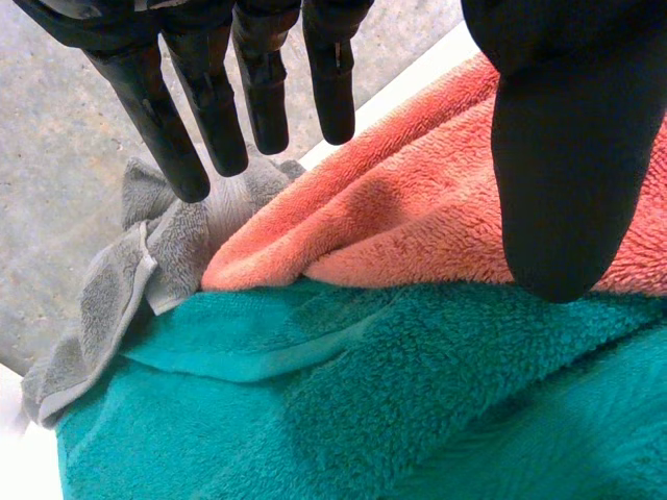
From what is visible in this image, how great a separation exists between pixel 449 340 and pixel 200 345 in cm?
20.4

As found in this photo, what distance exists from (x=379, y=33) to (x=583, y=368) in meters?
0.621

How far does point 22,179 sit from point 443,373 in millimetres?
554

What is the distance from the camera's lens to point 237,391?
0.762ft

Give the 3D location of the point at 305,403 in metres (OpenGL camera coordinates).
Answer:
(-0.009, -0.049, -0.134)

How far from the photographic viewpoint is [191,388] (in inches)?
10.26

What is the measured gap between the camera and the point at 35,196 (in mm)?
491

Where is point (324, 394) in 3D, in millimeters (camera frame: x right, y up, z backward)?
(-3, -46, -132)

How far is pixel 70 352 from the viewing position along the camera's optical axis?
0.364 metres

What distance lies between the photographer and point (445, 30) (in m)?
0.664

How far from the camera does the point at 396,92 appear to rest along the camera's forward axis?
0.570 meters

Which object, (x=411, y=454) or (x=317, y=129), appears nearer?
(x=411, y=454)

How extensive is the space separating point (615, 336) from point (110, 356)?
1.126 ft

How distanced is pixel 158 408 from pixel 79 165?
378mm

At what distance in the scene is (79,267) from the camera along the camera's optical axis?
0.527 m

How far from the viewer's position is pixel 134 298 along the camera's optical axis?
0.324 meters

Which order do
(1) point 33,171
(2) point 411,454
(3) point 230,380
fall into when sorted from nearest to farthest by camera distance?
1. (2) point 411,454
2. (3) point 230,380
3. (1) point 33,171

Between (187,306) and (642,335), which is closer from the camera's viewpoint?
(642,335)

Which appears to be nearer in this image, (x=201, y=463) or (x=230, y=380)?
(x=201, y=463)

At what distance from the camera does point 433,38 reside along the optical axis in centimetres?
65.8

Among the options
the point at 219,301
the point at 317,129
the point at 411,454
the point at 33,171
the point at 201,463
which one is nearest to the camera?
the point at 411,454

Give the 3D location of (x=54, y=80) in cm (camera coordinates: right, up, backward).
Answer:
(-32.6, 20.2, -47.2)

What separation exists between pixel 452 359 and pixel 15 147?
55.8 cm
